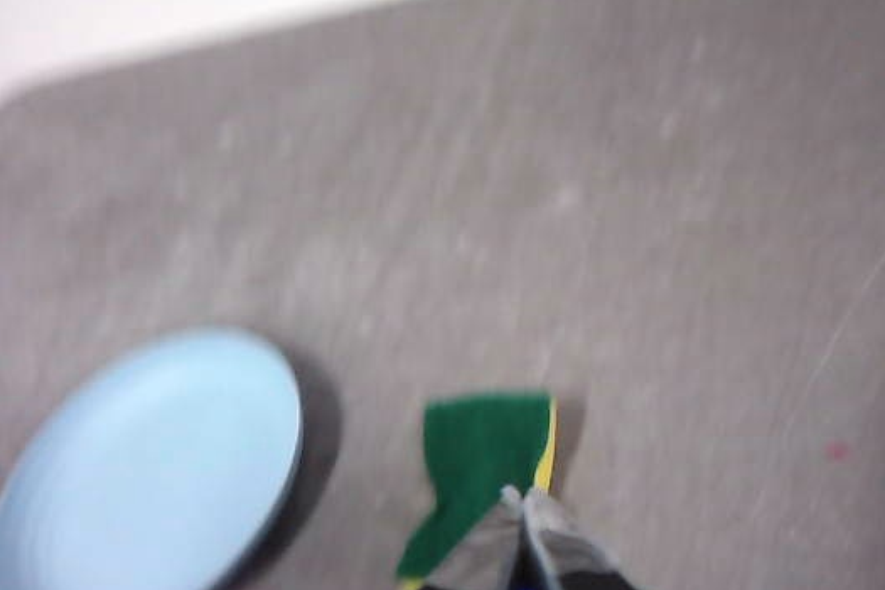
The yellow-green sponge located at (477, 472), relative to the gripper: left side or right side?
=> Left
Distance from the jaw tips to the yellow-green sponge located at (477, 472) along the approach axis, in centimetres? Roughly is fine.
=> Approx. 20 cm
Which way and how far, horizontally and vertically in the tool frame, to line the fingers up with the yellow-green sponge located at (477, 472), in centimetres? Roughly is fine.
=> Left 2 cm, down 10 cm
